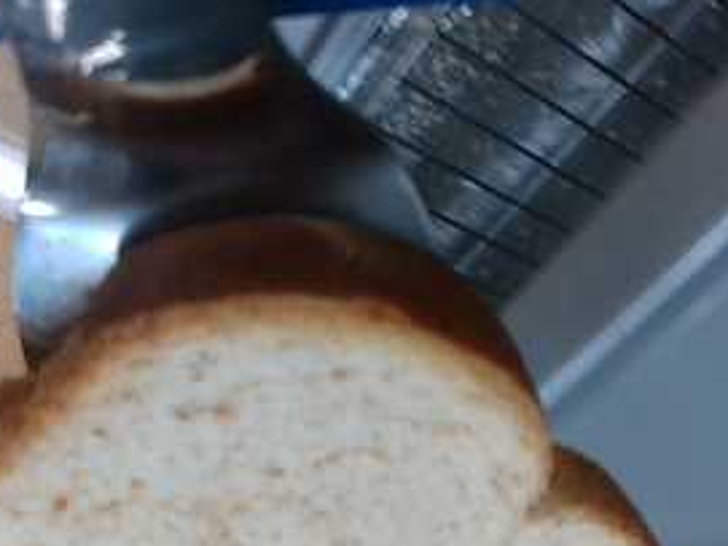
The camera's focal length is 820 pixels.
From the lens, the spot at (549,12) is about 316 millimeters away.
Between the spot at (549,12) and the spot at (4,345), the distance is 356 millimeters.
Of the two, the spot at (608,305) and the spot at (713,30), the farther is the spot at (713,30).
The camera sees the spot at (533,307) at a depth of 184 millimeters.
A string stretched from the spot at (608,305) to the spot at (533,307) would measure 17 millimeters.
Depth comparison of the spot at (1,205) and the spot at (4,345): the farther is the spot at (4,345).
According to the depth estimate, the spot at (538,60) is 329 millimeters from the camera.
